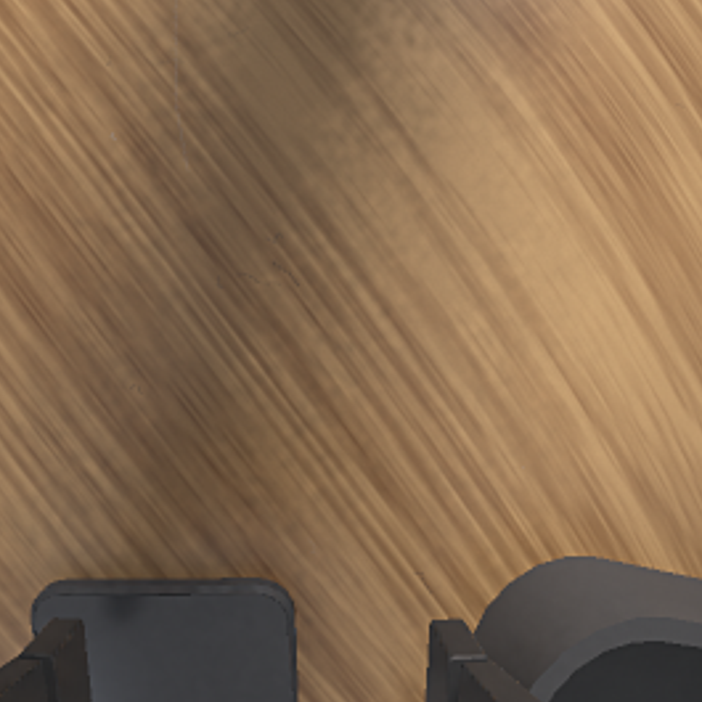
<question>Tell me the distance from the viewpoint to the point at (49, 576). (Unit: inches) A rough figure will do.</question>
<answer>Looks like 7 inches.</answer>
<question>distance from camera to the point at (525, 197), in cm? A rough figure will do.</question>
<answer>That's 18 centimeters.</answer>
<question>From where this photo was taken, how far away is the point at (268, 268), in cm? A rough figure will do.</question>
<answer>About 17 centimeters.</answer>
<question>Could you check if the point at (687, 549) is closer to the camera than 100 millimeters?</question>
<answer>No.</answer>
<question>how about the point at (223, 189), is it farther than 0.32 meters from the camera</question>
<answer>No.</answer>
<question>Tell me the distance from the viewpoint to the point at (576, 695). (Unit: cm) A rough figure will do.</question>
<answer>18 centimeters or so.</answer>
